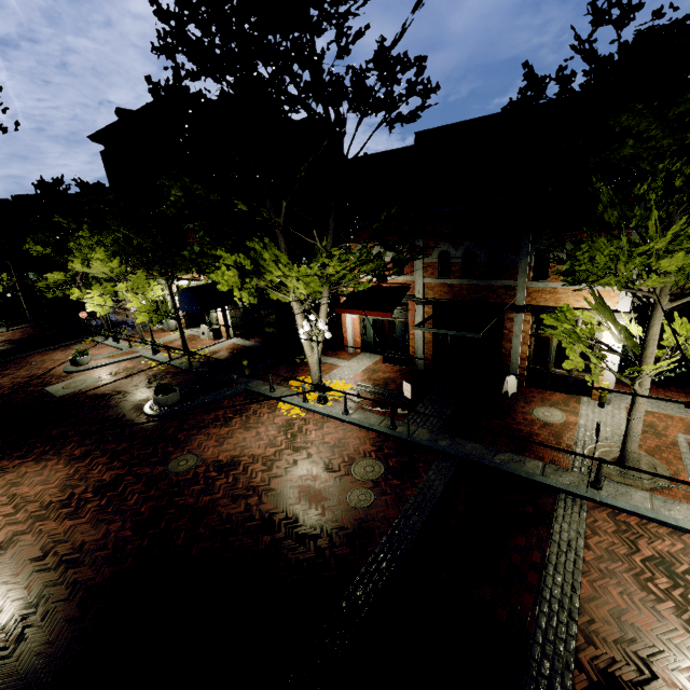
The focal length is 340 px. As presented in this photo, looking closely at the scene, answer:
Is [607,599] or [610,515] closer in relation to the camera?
[607,599]

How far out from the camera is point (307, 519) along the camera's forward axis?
8695mm

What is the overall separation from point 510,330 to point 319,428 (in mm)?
8274

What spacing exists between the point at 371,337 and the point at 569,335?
10.6 m

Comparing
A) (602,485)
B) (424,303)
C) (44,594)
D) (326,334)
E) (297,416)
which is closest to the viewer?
(44,594)

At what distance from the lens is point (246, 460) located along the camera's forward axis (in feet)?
36.4

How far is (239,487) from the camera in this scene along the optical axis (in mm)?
9945

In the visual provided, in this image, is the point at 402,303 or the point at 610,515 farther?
the point at 402,303

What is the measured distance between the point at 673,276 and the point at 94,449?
17746 mm

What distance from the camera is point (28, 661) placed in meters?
6.21

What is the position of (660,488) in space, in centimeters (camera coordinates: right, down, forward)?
(778, 355, 851)

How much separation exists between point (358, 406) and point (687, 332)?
9997 millimetres

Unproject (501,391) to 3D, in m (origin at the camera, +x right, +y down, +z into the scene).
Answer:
(6.11, 1.83, 13.44)

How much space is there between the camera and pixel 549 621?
6125 mm

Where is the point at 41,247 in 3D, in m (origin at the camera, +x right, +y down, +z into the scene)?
(-20.27, -6.52, 23.05)

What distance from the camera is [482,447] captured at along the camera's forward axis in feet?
34.5

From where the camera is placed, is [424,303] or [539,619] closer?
[539,619]

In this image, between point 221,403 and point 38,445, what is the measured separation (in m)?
6.59

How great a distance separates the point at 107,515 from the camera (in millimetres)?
9352

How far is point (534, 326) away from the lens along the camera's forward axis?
42.7 feet

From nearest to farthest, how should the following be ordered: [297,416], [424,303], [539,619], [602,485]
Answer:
[539,619] → [602,485] → [297,416] → [424,303]

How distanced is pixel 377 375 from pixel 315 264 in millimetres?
6574

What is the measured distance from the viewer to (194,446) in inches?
474
